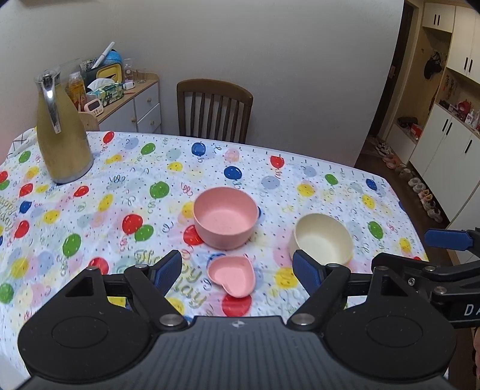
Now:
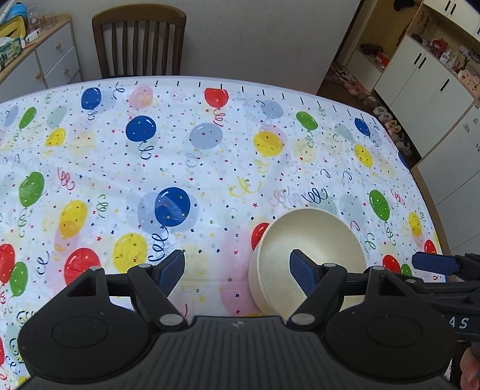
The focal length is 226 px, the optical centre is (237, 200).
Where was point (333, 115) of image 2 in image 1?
[350, 176]
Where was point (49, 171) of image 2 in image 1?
[174, 183]
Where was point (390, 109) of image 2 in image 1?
[423, 179]
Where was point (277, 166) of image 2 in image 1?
[309, 201]
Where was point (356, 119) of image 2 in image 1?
[367, 179]
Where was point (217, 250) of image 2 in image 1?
[274, 235]
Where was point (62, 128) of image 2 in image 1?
[179, 162]
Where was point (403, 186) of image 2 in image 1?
[398, 222]
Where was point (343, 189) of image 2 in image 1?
[350, 218]
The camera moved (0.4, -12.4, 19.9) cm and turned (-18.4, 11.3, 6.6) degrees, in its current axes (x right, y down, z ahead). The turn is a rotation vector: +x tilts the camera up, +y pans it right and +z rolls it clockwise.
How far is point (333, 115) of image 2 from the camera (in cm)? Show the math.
In image 1: (350, 176)
Lens distortion: too large to triangulate
Depth ≈ 38.2 cm
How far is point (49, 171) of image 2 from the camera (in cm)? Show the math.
In image 1: (174, 183)
Lens distortion: too large to triangulate
Depth ≈ 21.8 cm
